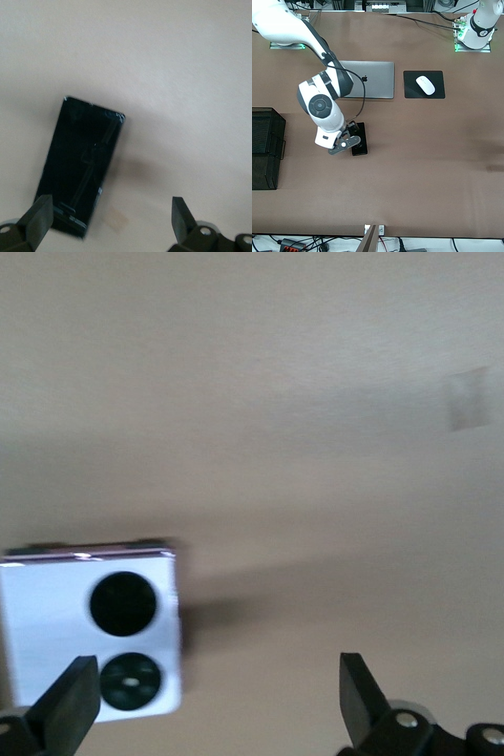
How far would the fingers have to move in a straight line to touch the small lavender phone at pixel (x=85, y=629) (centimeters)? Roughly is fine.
About 7 cm
